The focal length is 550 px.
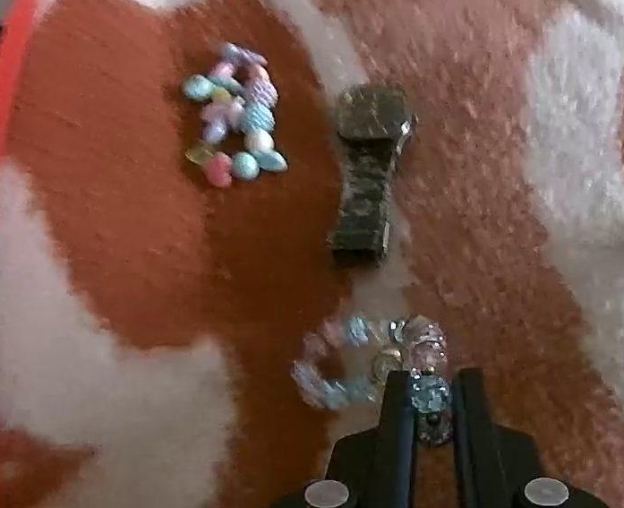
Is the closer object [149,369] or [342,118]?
[149,369]

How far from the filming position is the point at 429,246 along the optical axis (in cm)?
18.3

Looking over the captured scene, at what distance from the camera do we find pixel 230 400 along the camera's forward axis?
0.165 m

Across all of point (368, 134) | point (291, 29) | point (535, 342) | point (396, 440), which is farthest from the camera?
point (291, 29)

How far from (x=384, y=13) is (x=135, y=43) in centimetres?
12.0

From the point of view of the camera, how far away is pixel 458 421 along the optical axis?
0.100 metres

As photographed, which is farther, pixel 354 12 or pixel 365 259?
pixel 354 12

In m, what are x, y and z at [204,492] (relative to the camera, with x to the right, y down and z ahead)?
(-0.033, 0.067, 0.149)

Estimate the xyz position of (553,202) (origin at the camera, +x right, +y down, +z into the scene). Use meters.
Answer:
(0.088, -0.019, 0.191)

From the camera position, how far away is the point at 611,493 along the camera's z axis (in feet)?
0.435

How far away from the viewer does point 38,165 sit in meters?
0.196

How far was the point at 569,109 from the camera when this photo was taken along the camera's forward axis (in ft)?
0.718

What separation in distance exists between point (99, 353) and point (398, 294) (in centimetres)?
9.8

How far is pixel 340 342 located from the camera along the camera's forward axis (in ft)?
0.561

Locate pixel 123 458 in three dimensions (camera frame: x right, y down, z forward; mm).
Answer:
(-58, 58, 150)

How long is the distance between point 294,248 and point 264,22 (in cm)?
12.5

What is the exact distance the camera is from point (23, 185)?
0.626ft

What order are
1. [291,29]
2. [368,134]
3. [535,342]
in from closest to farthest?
[535,342] → [368,134] → [291,29]

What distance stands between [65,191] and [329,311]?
10.8 centimetres

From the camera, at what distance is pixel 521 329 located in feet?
0.540

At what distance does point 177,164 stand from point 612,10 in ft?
0.819

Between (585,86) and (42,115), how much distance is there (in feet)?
0.790
